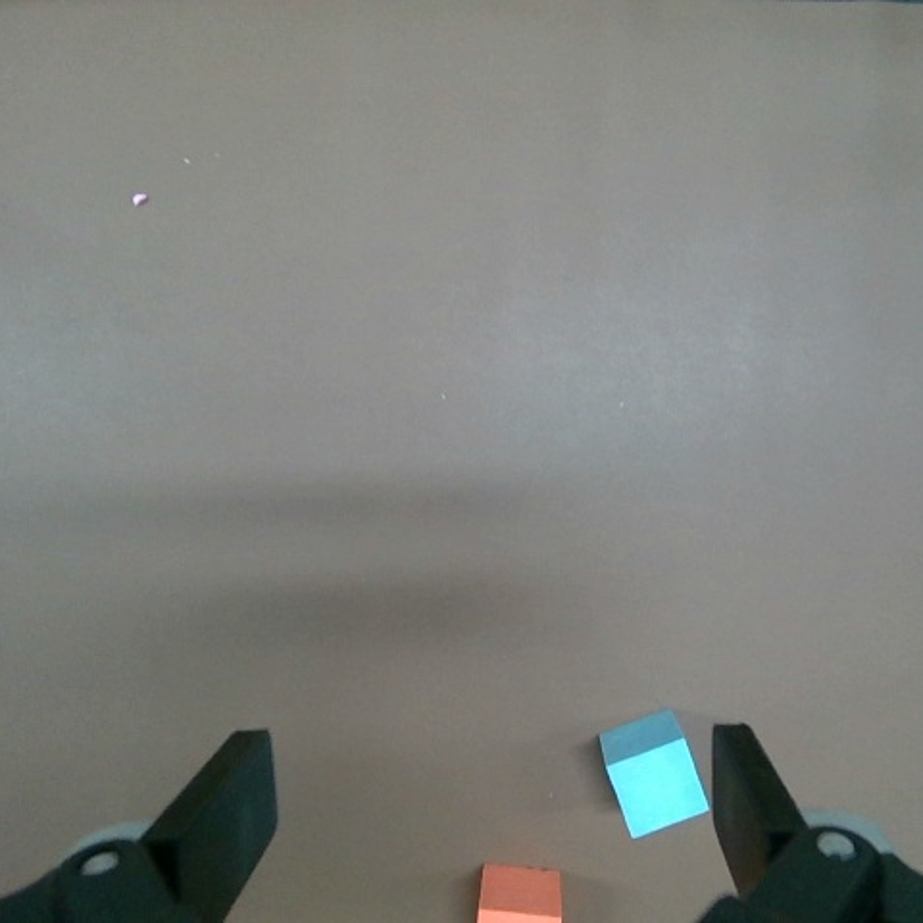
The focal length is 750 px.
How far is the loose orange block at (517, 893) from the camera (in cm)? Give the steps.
Real size ≈ 6.3 cm
Endpoints: (479, 893), (562, 893)
Size in pixels = 562 - 479 = 83 px
Distance from the camera = focal length * real size / size in pixels = 750 * 6.3 / 83 = 56.9 cm
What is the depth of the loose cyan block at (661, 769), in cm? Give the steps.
Real size ≈ 6.3 cm
Endpoints: (611, 789), (692, 758)
Size in pixels = sqrt((692 - 611)^2 + (789 - 758)^2) = 87 px
Distance from the camera = focal length * real size / size in pixels = 750 * 6.3 / 87 = 54.3 cm
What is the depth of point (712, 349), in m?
0.573
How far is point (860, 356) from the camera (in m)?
0.576
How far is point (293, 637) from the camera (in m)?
0.579
